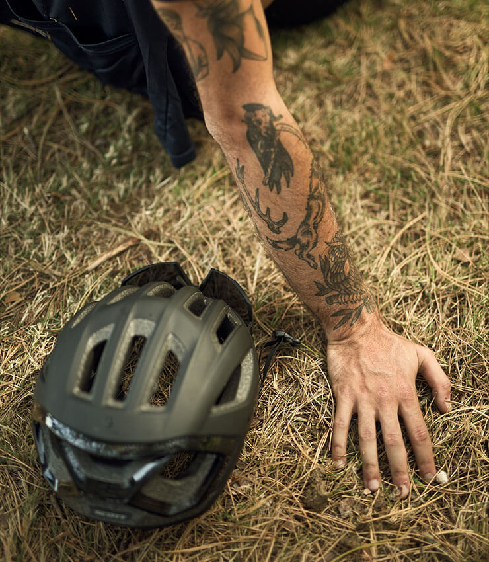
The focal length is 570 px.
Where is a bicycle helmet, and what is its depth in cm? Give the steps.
Location: (148, 399)
Edge pixels: (92, 516), (211, 270)
Span in the image = sqrt((211 - 92)**2 + (516 - 270)**2) = 273 px
Physical span ~ 26.0 cm
Distance from the camera = focal length * physical span / span in the image = 570 * 26.0 / 273 = 54.3 cm
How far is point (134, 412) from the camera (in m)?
0.51
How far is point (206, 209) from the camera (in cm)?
78.3
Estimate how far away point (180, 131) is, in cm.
72.2
